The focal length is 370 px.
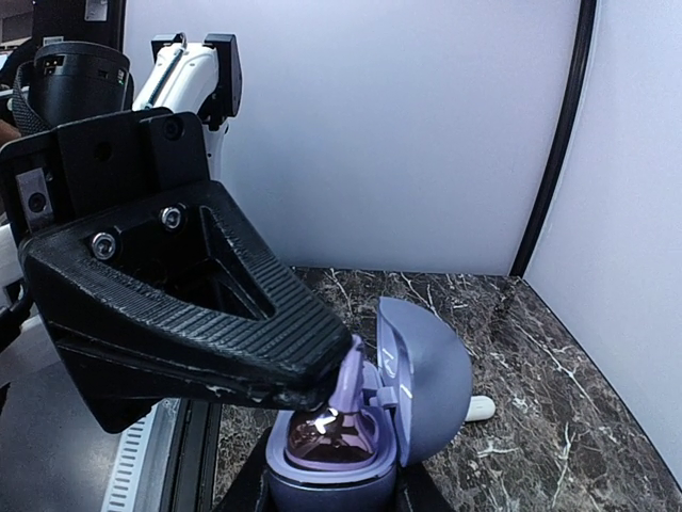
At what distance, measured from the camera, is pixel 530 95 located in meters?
0.710

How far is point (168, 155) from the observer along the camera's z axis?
0.335 ft

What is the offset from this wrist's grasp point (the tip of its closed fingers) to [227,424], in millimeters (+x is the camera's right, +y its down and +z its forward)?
(-135, 165, 336)

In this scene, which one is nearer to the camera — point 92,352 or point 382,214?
point 92,352

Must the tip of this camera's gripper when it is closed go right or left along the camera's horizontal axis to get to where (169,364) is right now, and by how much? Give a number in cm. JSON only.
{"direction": "left", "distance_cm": 3.2}

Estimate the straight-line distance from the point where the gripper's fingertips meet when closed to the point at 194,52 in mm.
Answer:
358

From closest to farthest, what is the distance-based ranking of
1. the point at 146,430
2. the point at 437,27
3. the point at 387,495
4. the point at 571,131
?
the point at 387,495 < the point at 146,430 < the point at 437,27 < the point at 571,131

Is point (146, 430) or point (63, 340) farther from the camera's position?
point (146, 430)

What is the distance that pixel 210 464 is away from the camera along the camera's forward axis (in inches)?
14.61

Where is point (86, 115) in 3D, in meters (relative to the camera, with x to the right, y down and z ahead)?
(-0.112, -0.065, 0.134)

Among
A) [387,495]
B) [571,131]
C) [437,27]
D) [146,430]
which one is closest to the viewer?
[387,495]

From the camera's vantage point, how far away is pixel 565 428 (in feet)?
1.507

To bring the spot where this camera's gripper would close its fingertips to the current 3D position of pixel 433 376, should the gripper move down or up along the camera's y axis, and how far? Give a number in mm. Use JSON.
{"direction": "up", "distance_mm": 27}

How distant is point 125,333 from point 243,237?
38mm

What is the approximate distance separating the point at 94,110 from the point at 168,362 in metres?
0.139

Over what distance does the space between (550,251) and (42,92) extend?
98.3 cm

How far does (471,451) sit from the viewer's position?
0.427 m

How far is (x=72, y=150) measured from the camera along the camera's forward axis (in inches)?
3.27

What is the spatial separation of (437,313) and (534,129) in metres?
0.506

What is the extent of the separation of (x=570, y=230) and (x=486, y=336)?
35.5cm

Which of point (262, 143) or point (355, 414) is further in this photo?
point (262, 143)

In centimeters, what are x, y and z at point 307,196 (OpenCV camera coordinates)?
(-5.1, -12.9, 77.5)

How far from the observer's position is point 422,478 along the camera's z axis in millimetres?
65

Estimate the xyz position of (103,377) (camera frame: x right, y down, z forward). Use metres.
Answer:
(-0.057, 0.030, 0.076)

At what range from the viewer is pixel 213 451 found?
38.7 cm

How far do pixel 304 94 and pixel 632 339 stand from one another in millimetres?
809

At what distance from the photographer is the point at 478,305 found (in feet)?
2.452
